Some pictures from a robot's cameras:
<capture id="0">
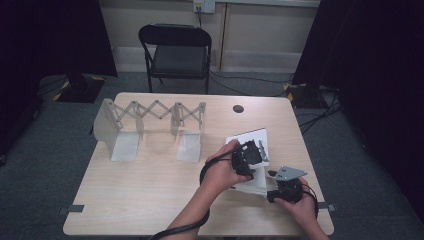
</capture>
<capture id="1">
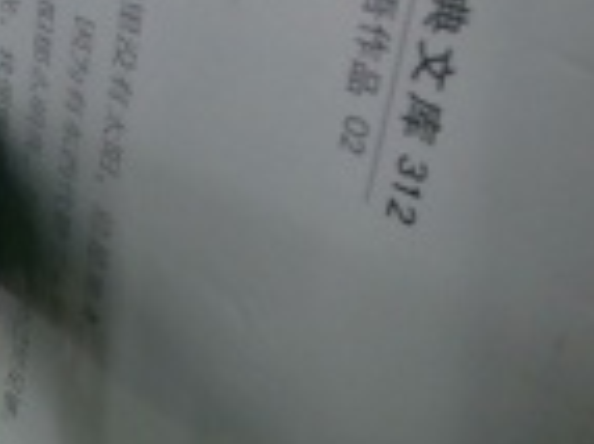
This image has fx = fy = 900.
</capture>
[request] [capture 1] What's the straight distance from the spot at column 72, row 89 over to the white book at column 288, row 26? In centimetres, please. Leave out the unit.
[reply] 2.7
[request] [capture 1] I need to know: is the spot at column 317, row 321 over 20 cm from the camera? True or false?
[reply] false
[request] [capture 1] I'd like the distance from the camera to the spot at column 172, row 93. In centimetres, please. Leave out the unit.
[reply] 8.9
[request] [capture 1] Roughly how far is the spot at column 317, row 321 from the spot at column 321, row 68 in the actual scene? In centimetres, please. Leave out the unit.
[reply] 2.3
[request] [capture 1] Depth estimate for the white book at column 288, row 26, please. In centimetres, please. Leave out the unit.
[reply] 8.2
